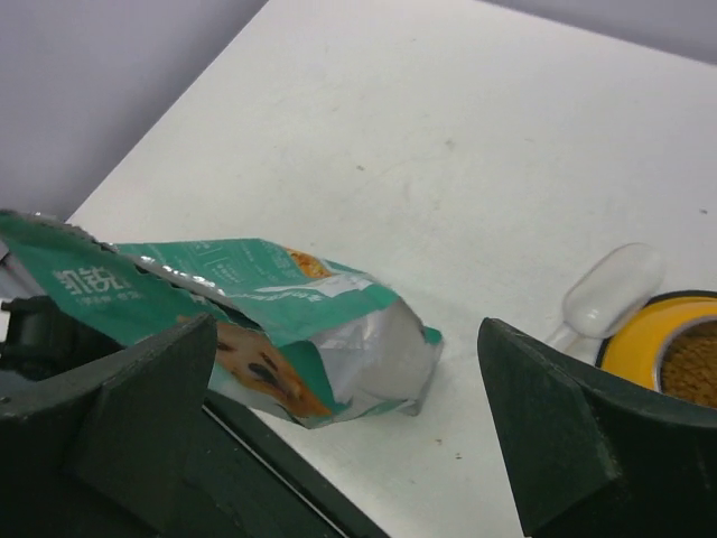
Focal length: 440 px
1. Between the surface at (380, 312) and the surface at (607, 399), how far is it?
200 mm
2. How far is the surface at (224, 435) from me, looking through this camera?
531 mm
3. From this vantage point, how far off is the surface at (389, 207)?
595 mm
